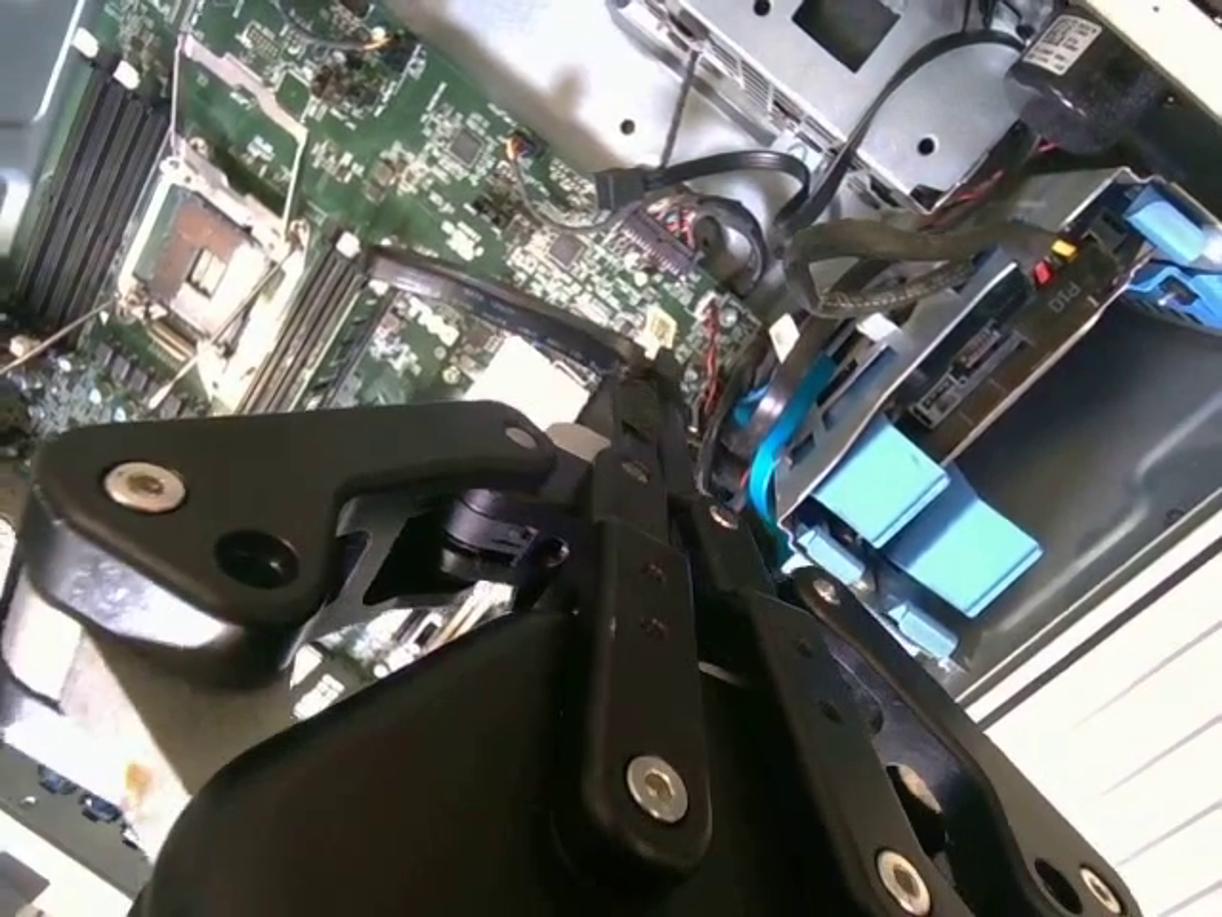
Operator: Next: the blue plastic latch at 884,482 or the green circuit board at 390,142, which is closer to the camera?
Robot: the blue plastic latch
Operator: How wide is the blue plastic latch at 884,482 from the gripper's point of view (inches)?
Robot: 0.9 inches
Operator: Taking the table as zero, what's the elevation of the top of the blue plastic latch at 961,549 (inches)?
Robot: 6.0 inches
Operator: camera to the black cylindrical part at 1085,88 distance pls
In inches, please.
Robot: 6.6 inches
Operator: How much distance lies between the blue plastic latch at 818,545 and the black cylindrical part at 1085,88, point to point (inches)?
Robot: 4.8 inches
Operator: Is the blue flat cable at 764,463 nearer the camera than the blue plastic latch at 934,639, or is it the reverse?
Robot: the blue plastic latch
